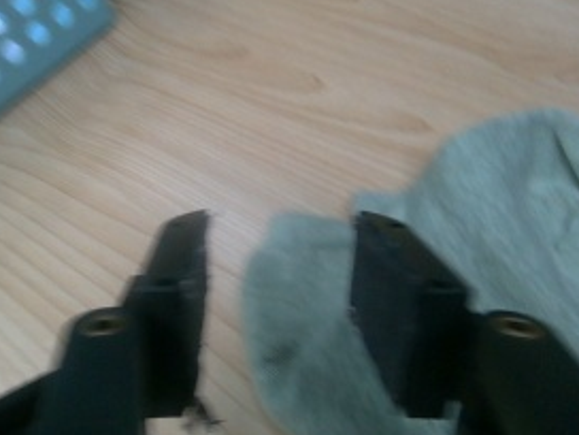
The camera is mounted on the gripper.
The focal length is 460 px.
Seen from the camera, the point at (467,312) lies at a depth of 7.6 cm.
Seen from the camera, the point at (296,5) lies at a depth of 24.3 cm.
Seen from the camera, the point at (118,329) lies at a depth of 6.6 cm.
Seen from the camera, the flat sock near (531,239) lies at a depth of 15.1 cm.
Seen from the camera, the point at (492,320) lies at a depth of 7.4 cm.
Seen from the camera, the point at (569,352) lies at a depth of 6.7 cm.
